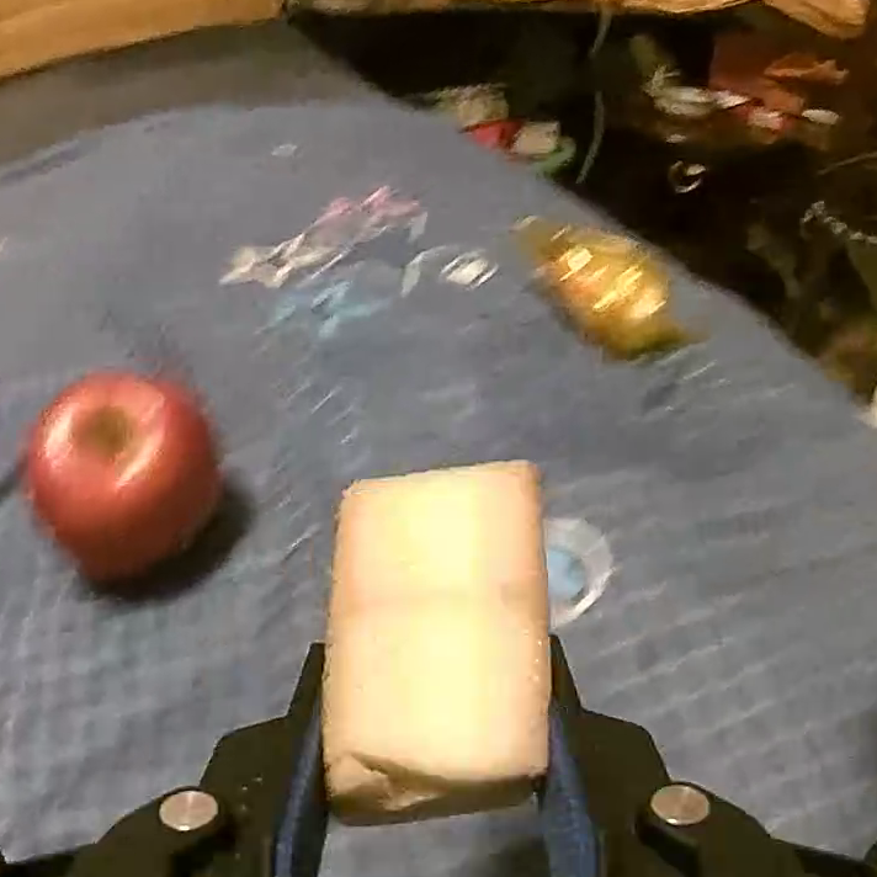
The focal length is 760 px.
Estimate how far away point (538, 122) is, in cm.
135.3
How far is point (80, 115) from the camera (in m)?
0.99
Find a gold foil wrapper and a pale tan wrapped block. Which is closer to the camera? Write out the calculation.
Gold foil wrapper: at (610, 288), depth ≈ 36.2 cm
Pale tan wrapped block: at (440, 621), depth ≈ 10.6 cm
Compare the depths: 10.6 < 36.2
Closer: pale tan wrapped block
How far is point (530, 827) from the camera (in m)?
0.19
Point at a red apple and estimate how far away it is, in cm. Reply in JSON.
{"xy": [123, 473], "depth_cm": 24.3}
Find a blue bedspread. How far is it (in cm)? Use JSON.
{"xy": [739, 658], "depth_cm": 22.6}
